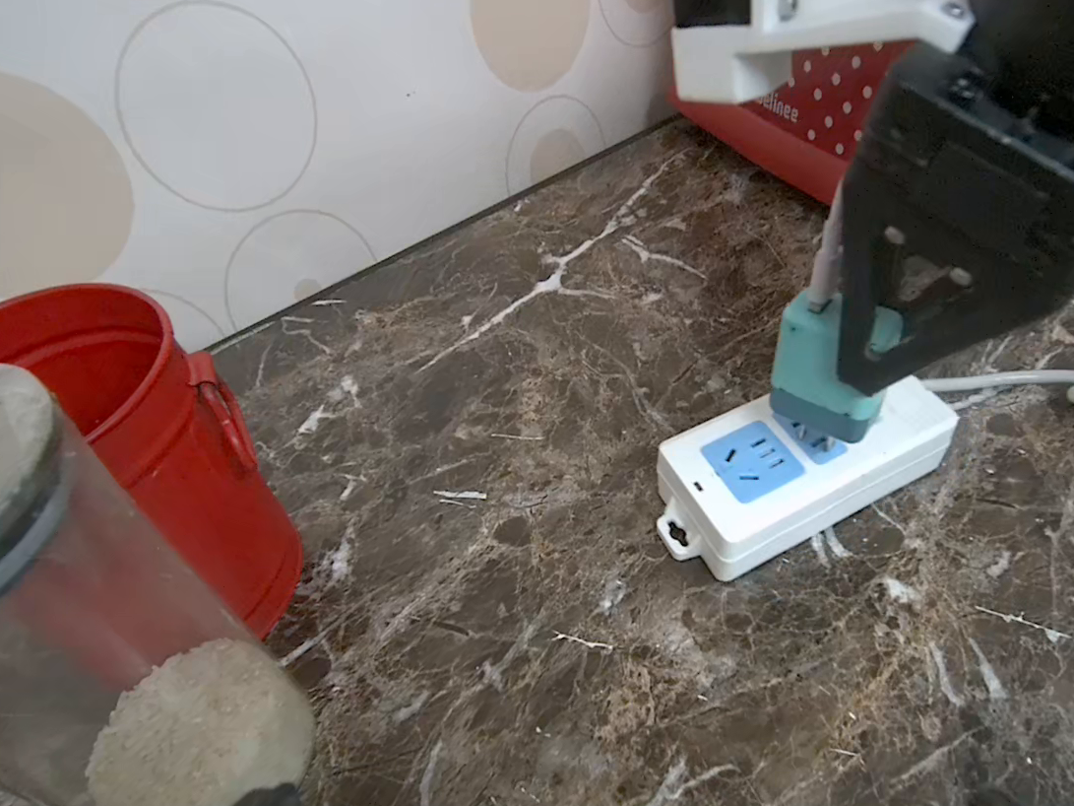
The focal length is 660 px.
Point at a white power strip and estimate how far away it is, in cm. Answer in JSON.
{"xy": [754, 487], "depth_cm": 26.5}
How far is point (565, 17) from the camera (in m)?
0.498
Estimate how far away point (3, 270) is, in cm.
34.5
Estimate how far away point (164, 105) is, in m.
0.360
